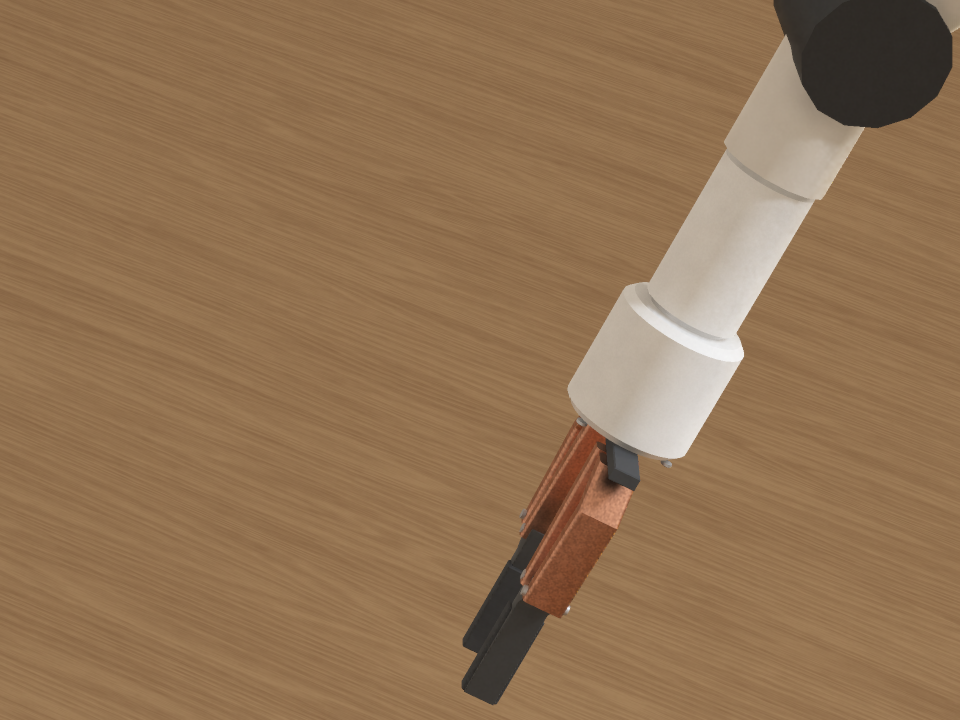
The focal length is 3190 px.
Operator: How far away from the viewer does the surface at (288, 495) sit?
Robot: roughly 3.58 metres
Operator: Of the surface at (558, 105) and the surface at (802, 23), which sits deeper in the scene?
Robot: the surface at (558, 105)
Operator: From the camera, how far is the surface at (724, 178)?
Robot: roughly 1.29 metres
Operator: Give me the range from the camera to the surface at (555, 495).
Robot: roughly 1.37 metres
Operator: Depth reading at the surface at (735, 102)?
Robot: roughly 4.50 metres
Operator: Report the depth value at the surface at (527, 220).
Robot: roughly 4.15 metres
